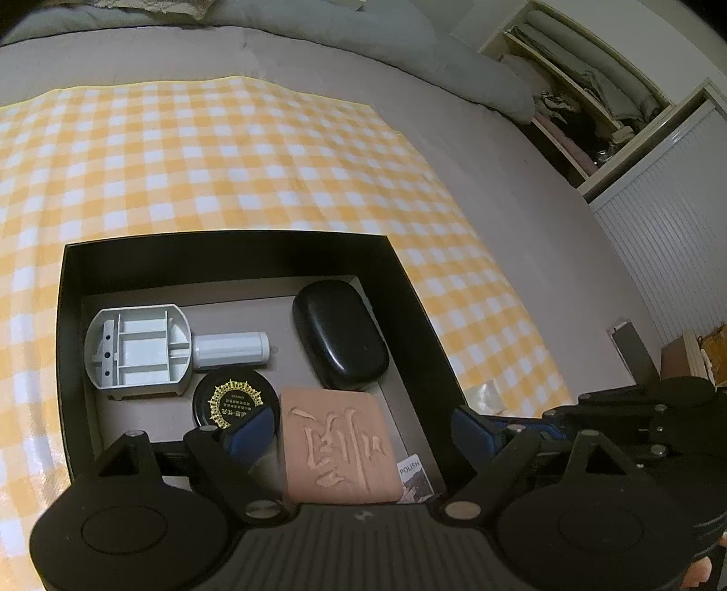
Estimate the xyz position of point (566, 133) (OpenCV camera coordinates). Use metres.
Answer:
(0.880, -0.856, 1.080)

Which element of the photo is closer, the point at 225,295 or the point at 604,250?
the point at 225,295

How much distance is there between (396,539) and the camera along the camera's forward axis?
0.053 meters

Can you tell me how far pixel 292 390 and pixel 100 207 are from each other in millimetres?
211

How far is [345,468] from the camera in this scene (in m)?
0.166

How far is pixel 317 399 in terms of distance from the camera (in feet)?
0.635

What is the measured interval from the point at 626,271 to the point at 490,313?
960 millimetres

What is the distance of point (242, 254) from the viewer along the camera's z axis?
7.25 inches

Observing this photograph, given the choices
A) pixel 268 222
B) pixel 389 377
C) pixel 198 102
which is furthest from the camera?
pixel 198 102

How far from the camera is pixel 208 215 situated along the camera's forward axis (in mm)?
240

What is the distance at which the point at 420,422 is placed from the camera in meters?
0.217

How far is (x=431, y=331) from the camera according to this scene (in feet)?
0.656

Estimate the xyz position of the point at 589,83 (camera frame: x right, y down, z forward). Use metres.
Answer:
(0.889, -0.976, 0.829)

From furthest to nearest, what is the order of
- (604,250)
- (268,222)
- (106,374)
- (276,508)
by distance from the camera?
1. (604,250)
2. (268,222)
3. (106,374)
4. (276,508)

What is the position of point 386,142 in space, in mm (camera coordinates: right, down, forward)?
(37, -288, 461)

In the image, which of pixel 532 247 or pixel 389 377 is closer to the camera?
pixel 389 377

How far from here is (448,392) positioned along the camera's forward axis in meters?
0.195

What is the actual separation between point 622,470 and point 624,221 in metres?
1.358

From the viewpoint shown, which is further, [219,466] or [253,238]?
[253,238]

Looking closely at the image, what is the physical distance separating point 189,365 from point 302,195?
207mm

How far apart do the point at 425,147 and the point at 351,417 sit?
1.679 ft

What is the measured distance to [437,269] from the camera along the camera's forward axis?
1.167 ft

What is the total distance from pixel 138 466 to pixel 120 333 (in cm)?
11.5
